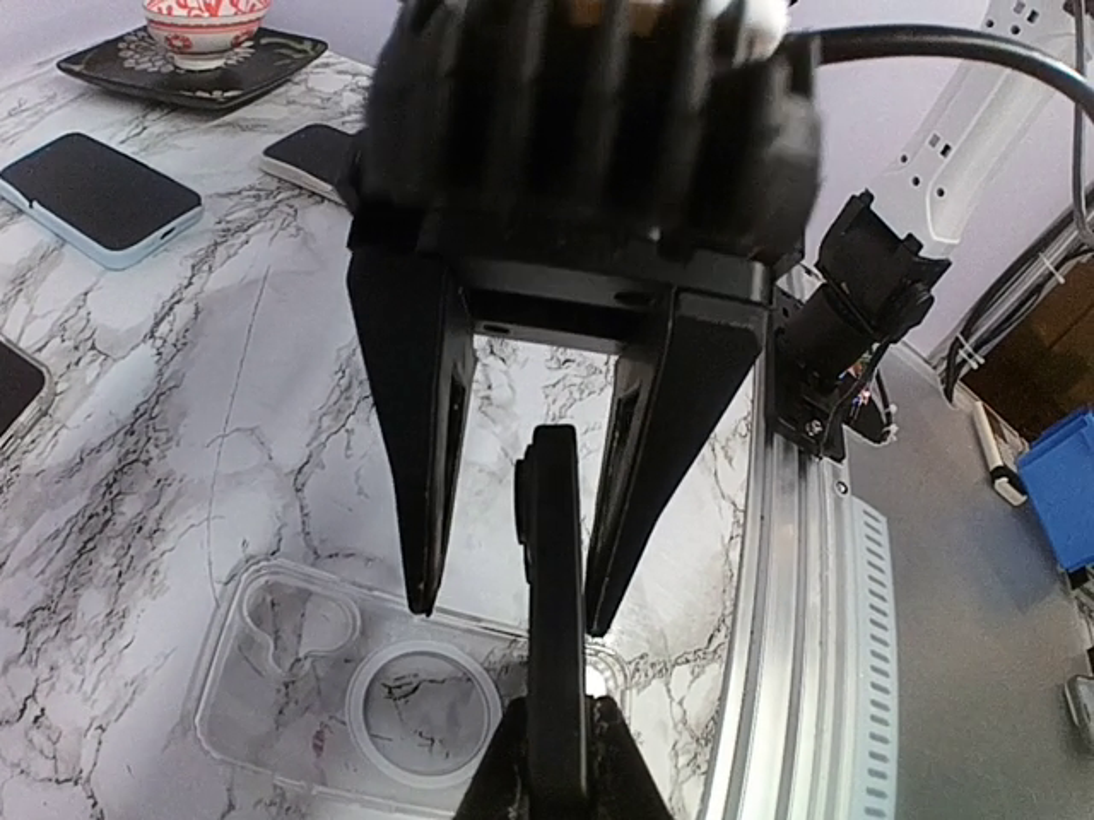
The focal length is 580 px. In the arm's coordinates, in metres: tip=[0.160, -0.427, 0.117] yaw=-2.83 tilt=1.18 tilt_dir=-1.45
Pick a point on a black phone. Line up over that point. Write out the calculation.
Black phone: pixel (551, 583)
Going straight down, the gripper lands at: (433, 773)
Gap right in the image ≈ -0.013 m, ignoring height (the point only appears right of the landing spot because of the viewpoint)
Gap up in the image ≈ 0.015 m
Image right, in the arm's axes = (cos(yaw), sin(yaw)) = (cos(-2.83), sin(-2.83)) = (-0.952, -0.307)
Image up, in the arm's axes = (-sin(yaw), cos(yaw)) = (0.307, -0.952)
Move = gap right × image right + gap up × image up = -0.013 × (-0.952, -0.307) + 0.015 × (0.307, -0.952) = (0.017, -0.010) m
Target = tip + move = (0.160, -0.427) + (0.017, -0.010) = (0.177, -0.437) m
Length of the move = √(0.017² + (-0.010)²) = 0.01972 m
Lined up before moving (within 0.02 m)? 0.01972 < 0.02, so yes
